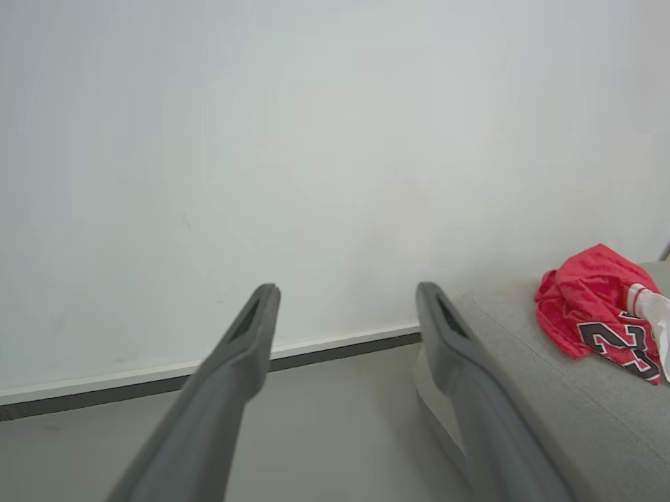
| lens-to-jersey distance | 43.0 cm |
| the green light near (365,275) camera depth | No green light in view |
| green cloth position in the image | Not in view |
